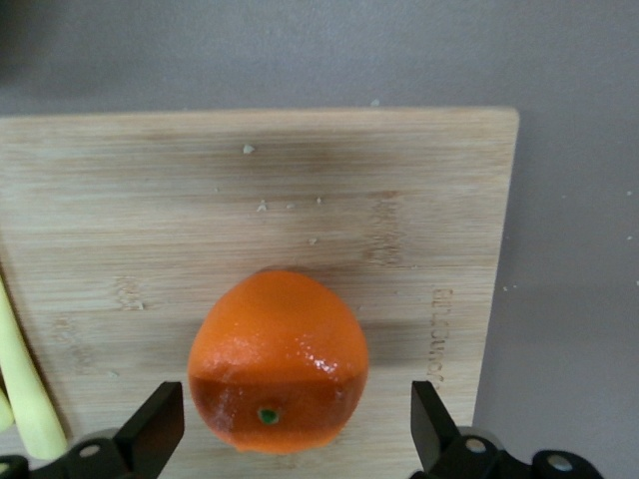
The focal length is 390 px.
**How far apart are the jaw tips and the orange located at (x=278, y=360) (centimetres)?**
Estimated at 3.5 cm.

